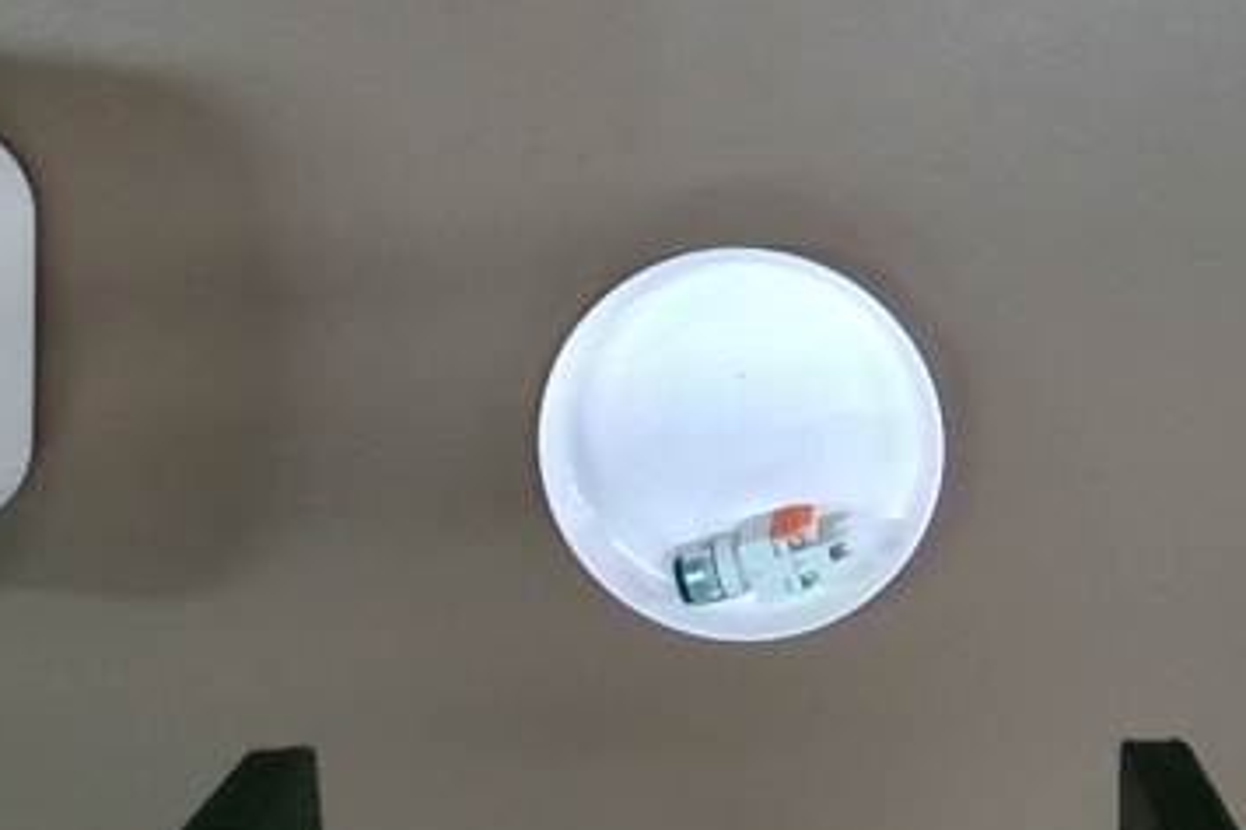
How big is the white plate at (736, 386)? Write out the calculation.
True size ≈ 18.4 cm
Edges: (540, 444), (943, 444)
Apparent size = 943 - 540 = 403 px
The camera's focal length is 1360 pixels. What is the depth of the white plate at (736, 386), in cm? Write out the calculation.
Distance = focal length * true size / apparent size = 1360 * 18.4 / 403 = 62.1 cm
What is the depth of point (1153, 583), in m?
0.63
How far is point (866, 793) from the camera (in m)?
0.66
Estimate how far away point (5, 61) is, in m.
0.63
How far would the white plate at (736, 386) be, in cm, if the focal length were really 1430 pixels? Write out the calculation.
Distance = focal length * true size / apparent size = 1430 * 18.4 / 403 = 65.3 cm
